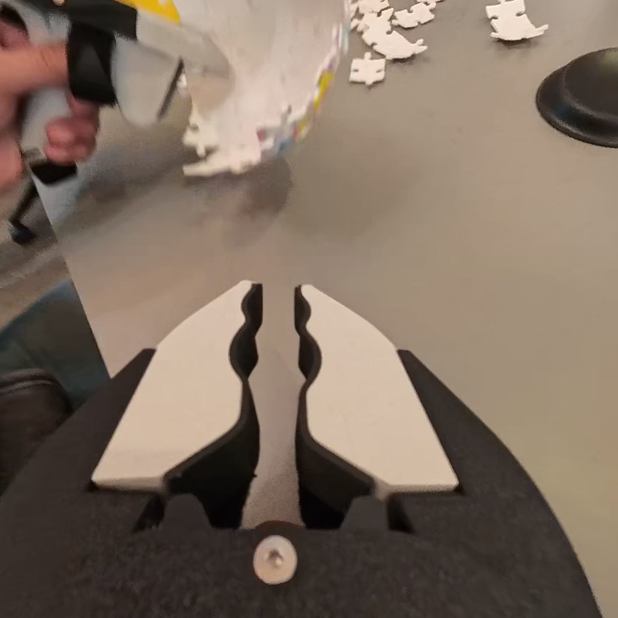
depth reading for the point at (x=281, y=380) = 18.2 centimetres
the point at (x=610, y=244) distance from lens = 20.3 centimetres
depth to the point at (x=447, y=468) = 6.7 centimetres
